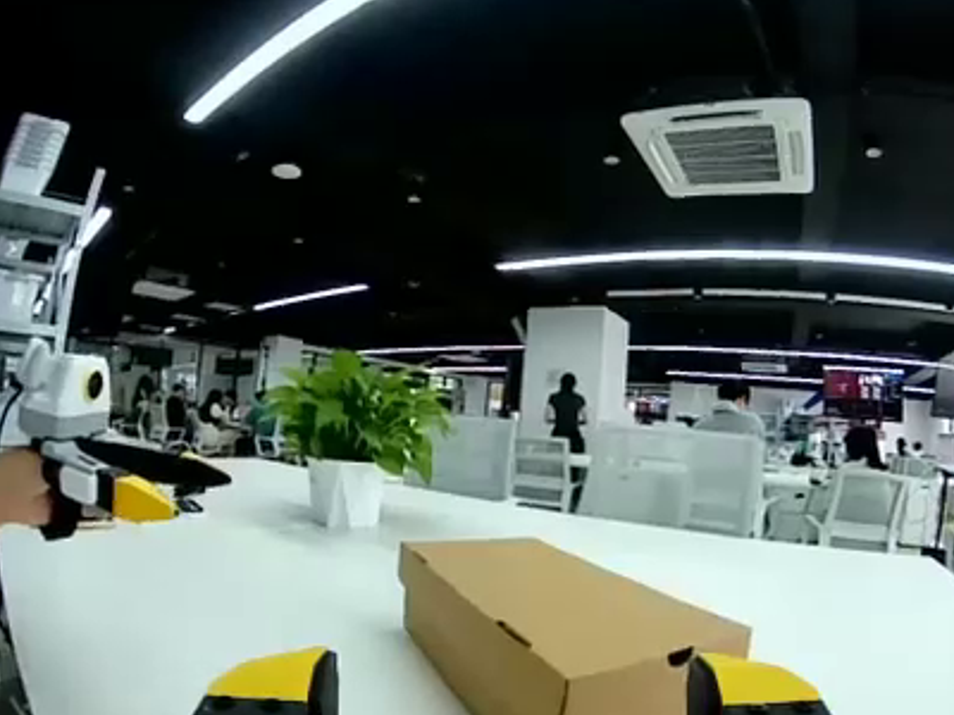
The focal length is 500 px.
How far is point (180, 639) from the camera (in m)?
0.367
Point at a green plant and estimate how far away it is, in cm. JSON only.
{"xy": [347, 411], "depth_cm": 86.6}
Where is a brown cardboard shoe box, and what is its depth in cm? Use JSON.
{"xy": [564, 651], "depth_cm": 25.9}
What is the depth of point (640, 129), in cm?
210.7
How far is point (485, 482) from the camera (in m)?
2.161
